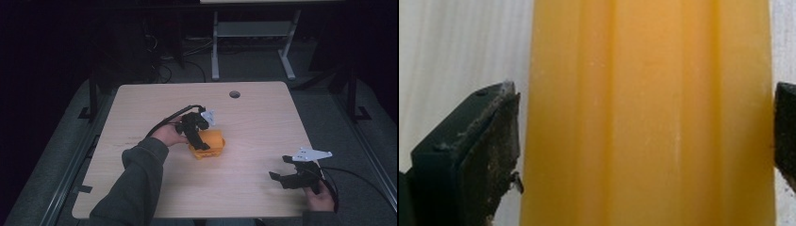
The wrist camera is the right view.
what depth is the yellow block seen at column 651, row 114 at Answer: 10.2 centimetres
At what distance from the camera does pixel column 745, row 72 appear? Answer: 10.0 centimetres
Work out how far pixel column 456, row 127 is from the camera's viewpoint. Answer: 7.4 centimetres
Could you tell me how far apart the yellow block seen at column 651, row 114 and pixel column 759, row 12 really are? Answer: 4.5 centimetres
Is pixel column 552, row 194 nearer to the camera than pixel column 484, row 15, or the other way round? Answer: pixel column 552, row 194
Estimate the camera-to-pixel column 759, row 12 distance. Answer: 10.2 centimetres
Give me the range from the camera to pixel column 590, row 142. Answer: 10.4 centimetres
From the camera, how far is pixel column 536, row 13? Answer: 10.9 centimetres
